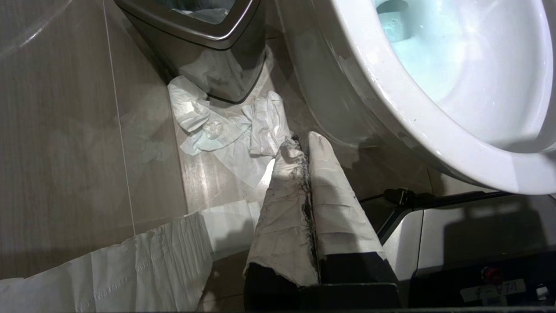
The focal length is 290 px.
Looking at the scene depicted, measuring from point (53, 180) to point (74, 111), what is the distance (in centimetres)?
9.2

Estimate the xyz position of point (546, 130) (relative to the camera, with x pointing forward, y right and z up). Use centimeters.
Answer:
(36.8, 35.0, 3.4)

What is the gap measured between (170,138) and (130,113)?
0.184 m

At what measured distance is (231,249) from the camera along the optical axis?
697 mm

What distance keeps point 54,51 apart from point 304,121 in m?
0.531

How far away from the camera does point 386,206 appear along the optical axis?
0.564 meters

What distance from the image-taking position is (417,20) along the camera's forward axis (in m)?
0.525

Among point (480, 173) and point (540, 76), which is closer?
point (480, 173)

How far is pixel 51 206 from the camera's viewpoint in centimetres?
26.9

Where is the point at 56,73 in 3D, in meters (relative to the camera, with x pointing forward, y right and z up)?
(0.311, -0.245, 0.092)

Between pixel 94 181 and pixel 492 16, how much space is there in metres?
0.638

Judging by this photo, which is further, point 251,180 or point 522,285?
point 251,180

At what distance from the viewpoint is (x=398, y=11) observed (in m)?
0.542

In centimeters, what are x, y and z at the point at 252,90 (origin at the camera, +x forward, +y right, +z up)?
(73.2, -6.7, 16.8)

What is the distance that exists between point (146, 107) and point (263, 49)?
12.52 inches

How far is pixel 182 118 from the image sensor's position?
68.9 cm

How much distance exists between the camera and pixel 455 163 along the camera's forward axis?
11.57 inches

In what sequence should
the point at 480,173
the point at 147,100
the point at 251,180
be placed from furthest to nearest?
the point at 251,180
the point at 147,100
the point at 480,173

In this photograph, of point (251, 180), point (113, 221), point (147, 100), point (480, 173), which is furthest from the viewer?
point (251, 180)

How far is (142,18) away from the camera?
0.447 meters

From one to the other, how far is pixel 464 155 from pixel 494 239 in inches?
10.24

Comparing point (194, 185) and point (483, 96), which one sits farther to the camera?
point (194, 185)

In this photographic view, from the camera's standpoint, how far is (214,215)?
68.1 centimetres
